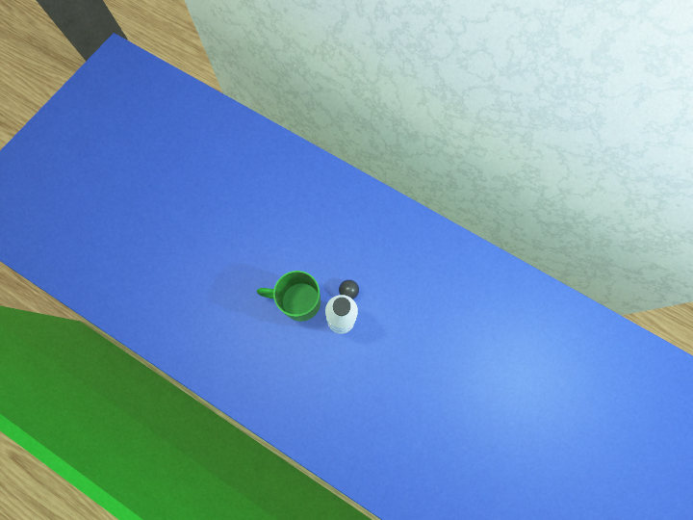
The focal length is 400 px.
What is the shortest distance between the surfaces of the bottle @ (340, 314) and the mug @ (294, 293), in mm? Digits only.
20
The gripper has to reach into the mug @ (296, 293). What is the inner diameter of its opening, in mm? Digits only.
81
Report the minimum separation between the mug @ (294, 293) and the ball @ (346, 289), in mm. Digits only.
40
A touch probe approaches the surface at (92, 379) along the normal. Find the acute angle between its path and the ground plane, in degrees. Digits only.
0
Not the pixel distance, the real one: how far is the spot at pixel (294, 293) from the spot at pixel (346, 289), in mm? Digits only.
116
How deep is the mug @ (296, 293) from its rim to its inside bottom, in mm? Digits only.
94
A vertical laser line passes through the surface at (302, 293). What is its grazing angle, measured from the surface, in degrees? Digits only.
90
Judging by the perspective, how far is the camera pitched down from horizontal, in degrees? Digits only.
74
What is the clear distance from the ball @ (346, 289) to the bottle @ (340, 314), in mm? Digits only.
12
